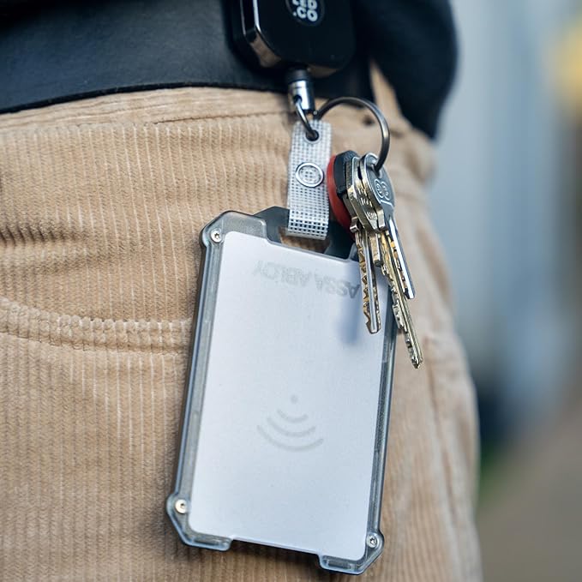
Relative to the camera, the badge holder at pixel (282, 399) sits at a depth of 31.3 cm.
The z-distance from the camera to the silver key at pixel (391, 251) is 32.8 cm.
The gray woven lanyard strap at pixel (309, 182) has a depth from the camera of 33.3 cm.
